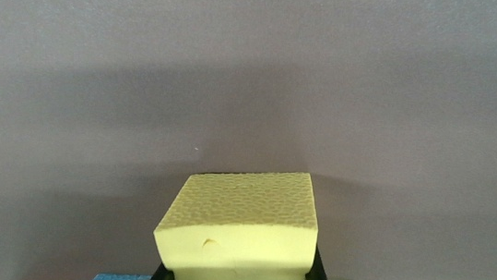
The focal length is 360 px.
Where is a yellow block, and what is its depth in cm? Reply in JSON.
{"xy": [235, 237], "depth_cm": 12.5}
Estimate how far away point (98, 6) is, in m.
0.167
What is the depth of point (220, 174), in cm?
18.0
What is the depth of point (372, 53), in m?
0.158
